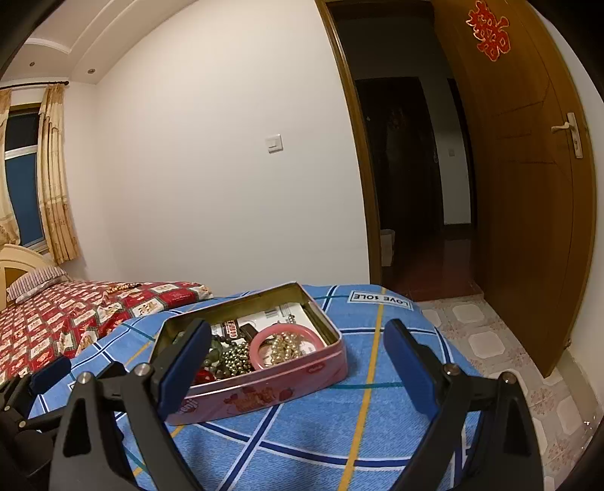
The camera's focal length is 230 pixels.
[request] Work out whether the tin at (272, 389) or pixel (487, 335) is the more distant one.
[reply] pixel (487, 335)
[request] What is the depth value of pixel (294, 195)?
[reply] ~1.267 m
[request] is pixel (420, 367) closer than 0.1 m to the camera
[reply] yes
